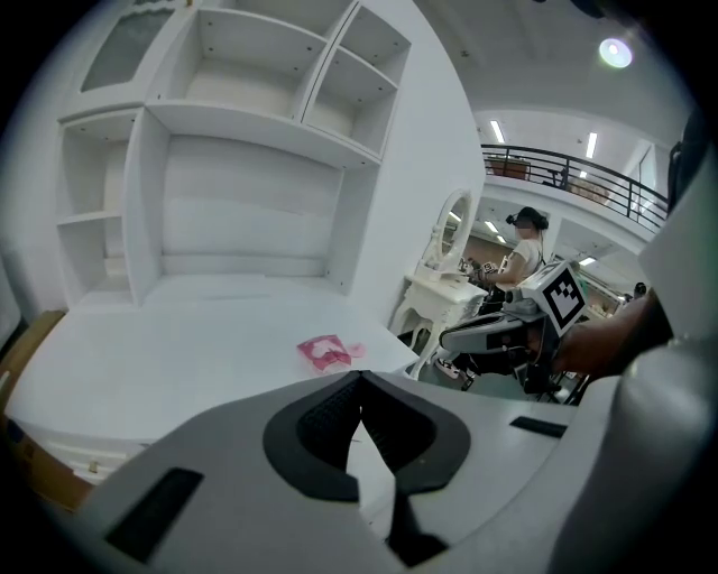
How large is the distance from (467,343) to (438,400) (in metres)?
0.159

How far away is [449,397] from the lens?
64 mm

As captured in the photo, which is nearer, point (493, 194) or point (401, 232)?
point (401, 232)

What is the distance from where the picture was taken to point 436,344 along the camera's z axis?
1124mm

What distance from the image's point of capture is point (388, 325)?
1.480 meters

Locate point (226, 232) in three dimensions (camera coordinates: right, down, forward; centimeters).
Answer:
(-49.2, -20.9, 52.6)

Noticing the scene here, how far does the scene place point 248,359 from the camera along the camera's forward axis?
0.289 metres

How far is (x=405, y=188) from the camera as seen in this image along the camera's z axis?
0.926 meters

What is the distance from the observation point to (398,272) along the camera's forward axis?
1.236 meters

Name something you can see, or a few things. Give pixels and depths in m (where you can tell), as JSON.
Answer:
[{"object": "packet", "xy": [324, 353], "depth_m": 0.319}, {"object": "person", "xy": [523, 242]}]

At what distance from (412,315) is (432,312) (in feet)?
1.440

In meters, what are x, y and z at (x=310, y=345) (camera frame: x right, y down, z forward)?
(-0.101, 0.123, 0.345)

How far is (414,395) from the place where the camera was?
71mm

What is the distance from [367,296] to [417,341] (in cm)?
85.0

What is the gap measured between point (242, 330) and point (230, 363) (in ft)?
0.346

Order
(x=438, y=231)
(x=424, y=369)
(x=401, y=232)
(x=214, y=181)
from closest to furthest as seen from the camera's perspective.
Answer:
1. (x=214, y=181)
2. (x=401, y=232)
3. (x=438, y=231)
4. (x=424, y=369)

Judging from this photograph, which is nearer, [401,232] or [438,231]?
[401,232]

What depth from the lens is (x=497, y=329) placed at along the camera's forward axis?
0.538ft
